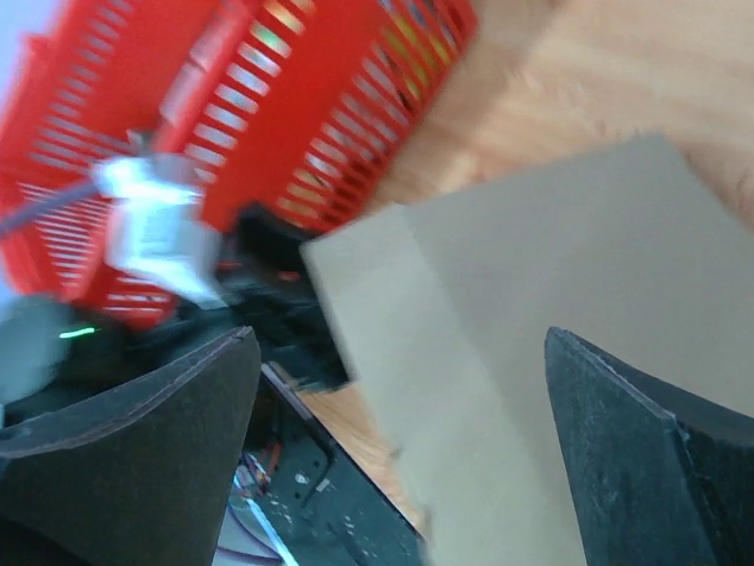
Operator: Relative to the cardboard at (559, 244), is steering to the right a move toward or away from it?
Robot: toward
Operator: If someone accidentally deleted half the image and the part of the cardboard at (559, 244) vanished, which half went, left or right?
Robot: right
